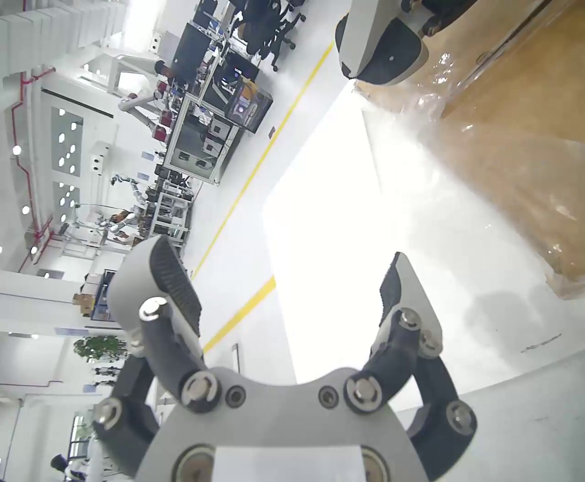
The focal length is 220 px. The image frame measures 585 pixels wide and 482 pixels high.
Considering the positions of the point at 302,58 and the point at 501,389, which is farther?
the point at 302,58

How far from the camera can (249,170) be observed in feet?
8.98

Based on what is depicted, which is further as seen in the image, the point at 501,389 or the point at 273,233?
the point at 273,233

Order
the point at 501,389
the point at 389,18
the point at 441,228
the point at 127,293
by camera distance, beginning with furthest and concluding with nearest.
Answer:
the point at 441,228, the point at 501,389, the point at 389,18, the point at 127,293

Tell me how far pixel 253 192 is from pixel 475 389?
2.42 metres

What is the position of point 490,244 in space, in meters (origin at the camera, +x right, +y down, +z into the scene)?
(0.216, 0.000, 0.218)

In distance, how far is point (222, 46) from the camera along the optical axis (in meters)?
2.87

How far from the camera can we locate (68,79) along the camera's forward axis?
4383mm

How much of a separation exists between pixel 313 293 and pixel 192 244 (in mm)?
4383

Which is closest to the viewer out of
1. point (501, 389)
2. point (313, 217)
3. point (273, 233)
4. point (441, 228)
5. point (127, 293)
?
point (127, 293)

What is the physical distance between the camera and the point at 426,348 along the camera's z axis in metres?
0.08

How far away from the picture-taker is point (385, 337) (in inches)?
3.09

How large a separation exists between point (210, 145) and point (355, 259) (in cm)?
378.6

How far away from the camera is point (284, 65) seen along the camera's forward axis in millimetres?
2678

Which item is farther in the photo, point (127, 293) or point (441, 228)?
point (441, 228)

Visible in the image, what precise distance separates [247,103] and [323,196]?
113.62 inches

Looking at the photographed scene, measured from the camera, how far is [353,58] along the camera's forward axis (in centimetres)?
12.9

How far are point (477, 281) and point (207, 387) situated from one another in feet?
0.96

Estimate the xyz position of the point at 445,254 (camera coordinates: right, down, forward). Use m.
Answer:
(0.199, 0.012, 0.264)

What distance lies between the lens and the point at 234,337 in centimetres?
201.2

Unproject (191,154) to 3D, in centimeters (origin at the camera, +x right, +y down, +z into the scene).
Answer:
(-154.0, -148.5, 356.9)

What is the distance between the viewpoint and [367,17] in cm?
10.7

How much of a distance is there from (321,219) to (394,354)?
16.14 inches
